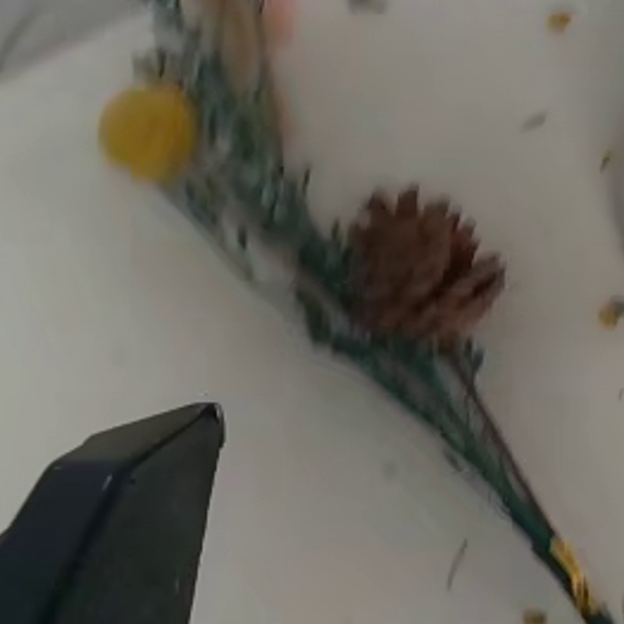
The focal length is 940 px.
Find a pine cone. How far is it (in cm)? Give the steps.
Pixel: (417, 263)
Edge pixels: (350, 222), (482, 316)
Span in pixels = √((482 - 350)² + (316 - 222)²) = 162 px
Physical span ≈ 4.1 cm
Distance from the camera = focal length × physical span / span in pixels = 940 × 4.1 / 162 = 23.8 cm
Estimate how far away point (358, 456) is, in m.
0.24
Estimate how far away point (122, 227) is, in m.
0.26
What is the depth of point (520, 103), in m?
0.27
